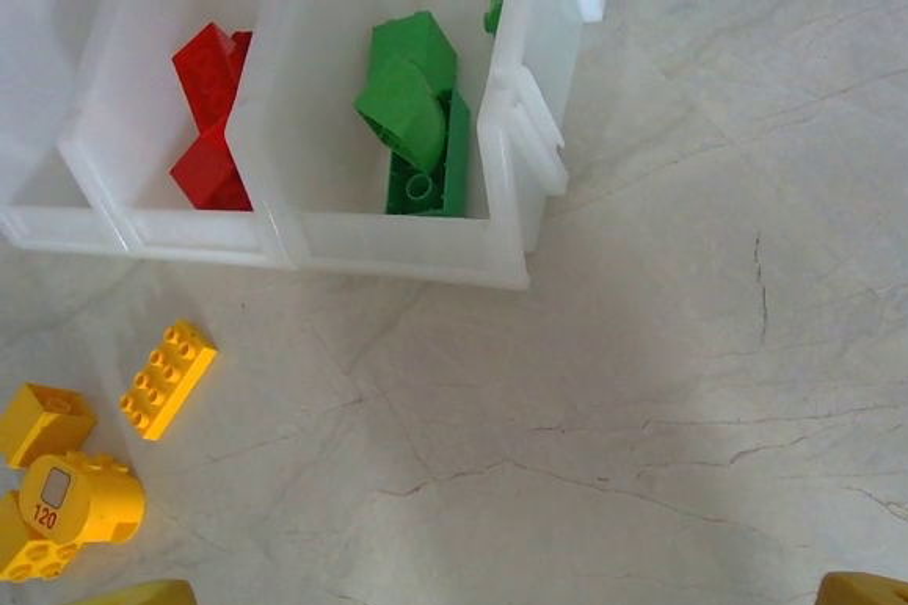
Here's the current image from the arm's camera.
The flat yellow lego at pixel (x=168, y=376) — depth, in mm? approximately 342 millimetres
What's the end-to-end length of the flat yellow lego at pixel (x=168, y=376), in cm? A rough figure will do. approximately 7 centimetres
